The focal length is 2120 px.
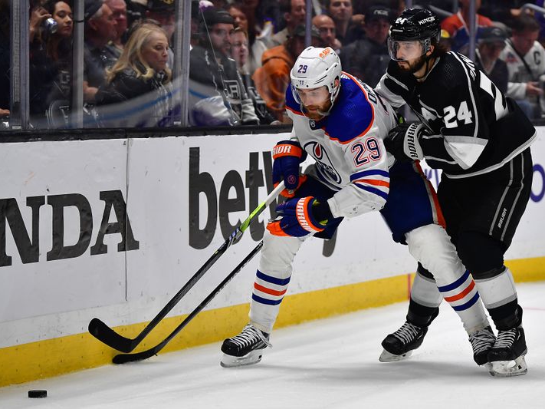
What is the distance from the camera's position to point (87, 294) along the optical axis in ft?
25.9

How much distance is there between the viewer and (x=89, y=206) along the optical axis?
25.7ft

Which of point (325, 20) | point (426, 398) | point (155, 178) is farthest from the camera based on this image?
point (325, 20)

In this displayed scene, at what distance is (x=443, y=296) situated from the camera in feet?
24.8

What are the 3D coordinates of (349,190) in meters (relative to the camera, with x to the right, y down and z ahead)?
(0.26, -0.05, 7.11)

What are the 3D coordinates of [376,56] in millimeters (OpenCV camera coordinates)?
(555, -787, 11283)

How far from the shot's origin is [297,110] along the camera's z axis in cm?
764

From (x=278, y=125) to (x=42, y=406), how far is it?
3.47m

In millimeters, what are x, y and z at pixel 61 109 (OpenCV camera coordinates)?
(-801, -361, 8053)

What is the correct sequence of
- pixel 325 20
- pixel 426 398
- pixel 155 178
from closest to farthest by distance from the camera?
pixel 426 398
pixel 155 178
pixel 325 20

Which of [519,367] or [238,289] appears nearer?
[519,367]

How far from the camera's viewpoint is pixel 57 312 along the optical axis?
766 cm

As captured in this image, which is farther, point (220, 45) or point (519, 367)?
point (220, 45)

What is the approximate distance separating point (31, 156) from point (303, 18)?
344 cm

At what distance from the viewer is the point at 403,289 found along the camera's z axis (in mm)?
11143

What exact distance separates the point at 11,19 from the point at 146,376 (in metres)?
1.38

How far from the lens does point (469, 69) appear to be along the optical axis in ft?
23.9

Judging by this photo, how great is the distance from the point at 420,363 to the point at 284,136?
7.18ft

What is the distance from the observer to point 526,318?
9.93 metres

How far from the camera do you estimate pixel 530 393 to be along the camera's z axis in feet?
22.7

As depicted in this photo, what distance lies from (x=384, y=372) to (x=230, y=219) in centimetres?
165

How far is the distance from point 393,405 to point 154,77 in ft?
9.19

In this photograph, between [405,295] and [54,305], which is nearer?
[54,305]
